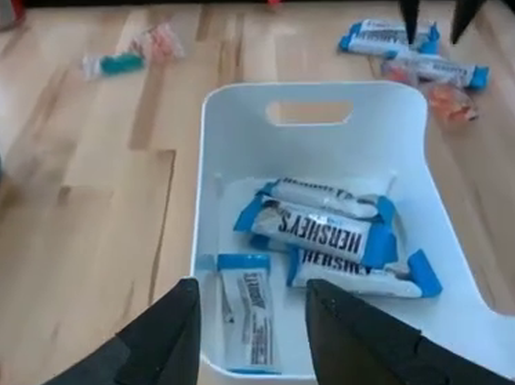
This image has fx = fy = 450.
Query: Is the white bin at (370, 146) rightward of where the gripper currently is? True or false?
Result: true
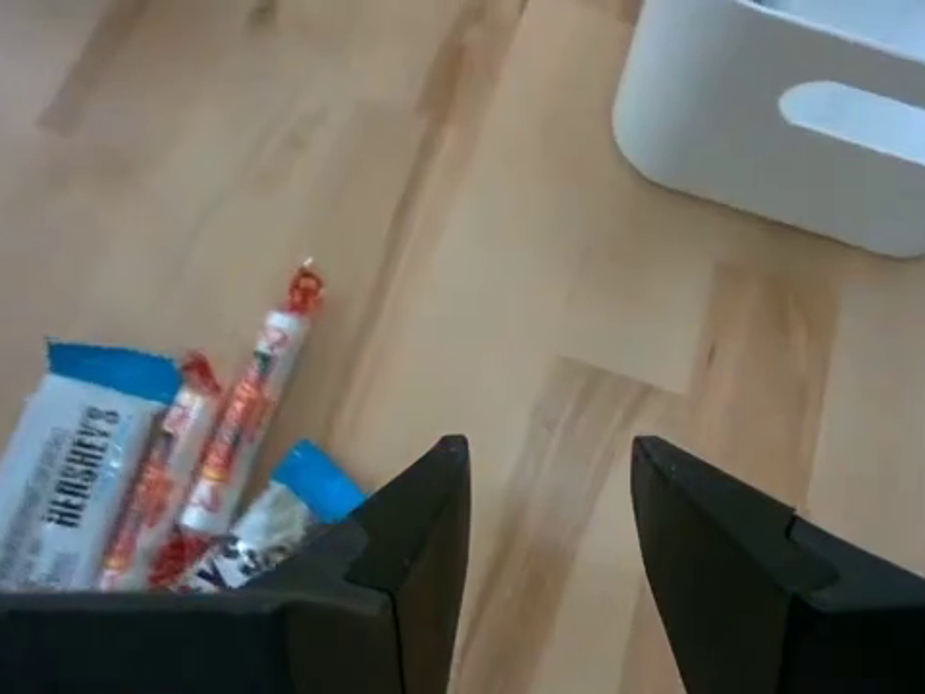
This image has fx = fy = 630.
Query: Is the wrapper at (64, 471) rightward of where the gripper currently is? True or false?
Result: false
